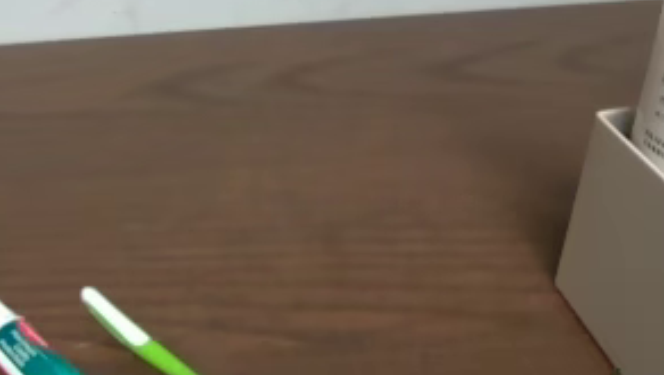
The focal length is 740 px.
Question: From the camera's point of view, which is nearer: pixel 164,357 or pixel 158,94?
(A) pixel 158,94
(B) pixel 164,357
Answer: B

Question: Let me know the depth of pixel 485,162.
(A) 0.20 m
(B) 0.45 m
Answer: B

Question: Pixel 103,312 vs pixel 287,182: is the first one nearer the camera?
(A) No
(B) Yes
Answer: B

Question: Checking: how far is pixel 103,230 from my camera right now?
(A) 0.81 m
(B) 0.39 m
Answer: B

Question: distance from camera to pixel 576,328?
(A) 0.09 m
(B) 0.18 m
(C) 0.05 m
(D) 0.34 m
Answer: D

